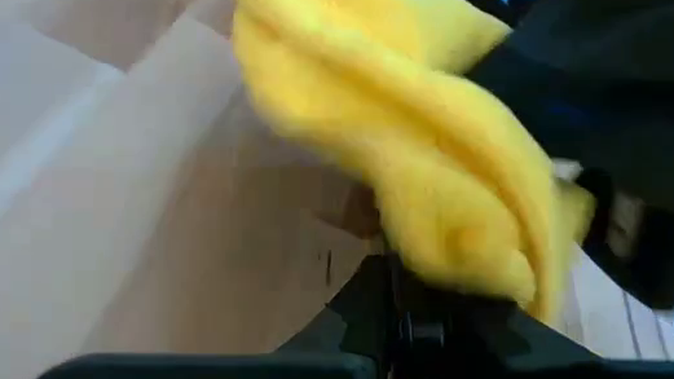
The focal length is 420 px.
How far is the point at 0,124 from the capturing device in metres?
0.159

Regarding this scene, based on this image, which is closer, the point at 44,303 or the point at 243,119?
the point at 44,303

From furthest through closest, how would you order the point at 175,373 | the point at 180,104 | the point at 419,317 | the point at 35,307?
1. the point at 180,104
2. the point at 35,307
3. the point at 419,317
4. the point at 175,373

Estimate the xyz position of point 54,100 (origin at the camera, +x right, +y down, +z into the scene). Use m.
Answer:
(-0.111, -0.035, 0.173)

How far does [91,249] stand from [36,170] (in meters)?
0.036

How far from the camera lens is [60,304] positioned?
0.138 m

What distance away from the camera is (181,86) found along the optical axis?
0.206 m

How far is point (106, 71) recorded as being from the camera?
0.192m

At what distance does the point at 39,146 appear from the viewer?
0.529 ft

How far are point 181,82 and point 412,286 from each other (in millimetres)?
169

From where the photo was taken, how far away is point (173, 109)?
19.7cm

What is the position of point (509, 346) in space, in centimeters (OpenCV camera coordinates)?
(2.4, 2.2, 5.6)

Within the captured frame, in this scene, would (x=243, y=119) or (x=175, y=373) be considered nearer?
(x=175, y=373)

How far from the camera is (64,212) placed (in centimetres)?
15.3

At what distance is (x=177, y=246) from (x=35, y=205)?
0.158 ft

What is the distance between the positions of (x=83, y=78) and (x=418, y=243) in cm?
17.0

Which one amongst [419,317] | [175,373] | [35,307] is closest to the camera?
[175,373]

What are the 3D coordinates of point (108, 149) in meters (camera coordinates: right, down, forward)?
(-0.091, -0.016, 0.173)

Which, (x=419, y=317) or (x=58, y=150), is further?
(x=58, y=150)

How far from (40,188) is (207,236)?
0.059 metres

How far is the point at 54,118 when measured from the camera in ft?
0.556

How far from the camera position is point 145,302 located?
14.9cm
